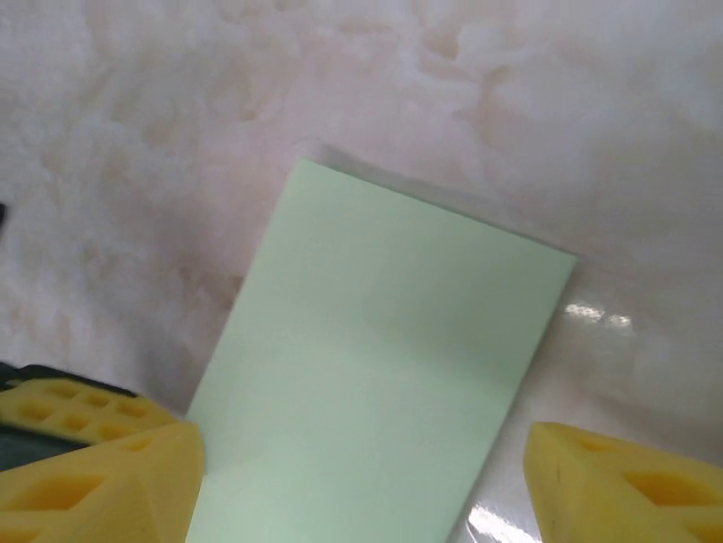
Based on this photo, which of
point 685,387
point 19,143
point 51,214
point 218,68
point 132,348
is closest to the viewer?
point 685,387

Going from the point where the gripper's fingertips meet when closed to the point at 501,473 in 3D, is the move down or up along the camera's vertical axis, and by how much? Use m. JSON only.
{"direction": "down", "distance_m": 0.019}

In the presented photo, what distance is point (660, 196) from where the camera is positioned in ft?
0.34

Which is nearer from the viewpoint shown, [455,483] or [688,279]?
[688,279]

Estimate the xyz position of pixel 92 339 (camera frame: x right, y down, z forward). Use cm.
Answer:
(-15.2, 3.6, 24.8)

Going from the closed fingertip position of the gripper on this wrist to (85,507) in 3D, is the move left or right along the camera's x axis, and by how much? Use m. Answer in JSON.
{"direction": "left", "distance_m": 0.039}

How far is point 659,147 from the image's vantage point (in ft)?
0.34

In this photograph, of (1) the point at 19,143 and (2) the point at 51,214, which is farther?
(1) the point at 19,143

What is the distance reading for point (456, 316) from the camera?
127mm

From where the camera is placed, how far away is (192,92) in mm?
203

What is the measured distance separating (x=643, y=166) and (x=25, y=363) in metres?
0.36

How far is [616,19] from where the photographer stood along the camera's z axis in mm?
110

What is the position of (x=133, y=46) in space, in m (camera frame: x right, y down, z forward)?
(-0.121, -0.122, 0.233)

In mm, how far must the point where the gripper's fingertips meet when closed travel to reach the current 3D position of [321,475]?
58

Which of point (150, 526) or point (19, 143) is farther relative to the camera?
point (19, 143)

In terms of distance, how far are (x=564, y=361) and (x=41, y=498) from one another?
11.3 centimetres

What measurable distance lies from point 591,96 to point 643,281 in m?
0.05

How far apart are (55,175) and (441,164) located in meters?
0.27

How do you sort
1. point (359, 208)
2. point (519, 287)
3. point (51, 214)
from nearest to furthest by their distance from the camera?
point (519, 287), point (359, 208), point (51, 214)

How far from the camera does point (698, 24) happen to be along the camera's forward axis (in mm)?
101

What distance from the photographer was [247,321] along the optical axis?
0.17 meters

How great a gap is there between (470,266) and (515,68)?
5.7 centimetres

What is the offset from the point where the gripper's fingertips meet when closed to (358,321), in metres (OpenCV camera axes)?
(-0.002, -0.021, 0.047)

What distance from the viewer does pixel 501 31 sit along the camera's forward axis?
125 mm

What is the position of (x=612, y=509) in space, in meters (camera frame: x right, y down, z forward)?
(0.036, 0.033, 0.062)

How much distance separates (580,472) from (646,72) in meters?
0.09

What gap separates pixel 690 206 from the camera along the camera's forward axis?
10.1 cm
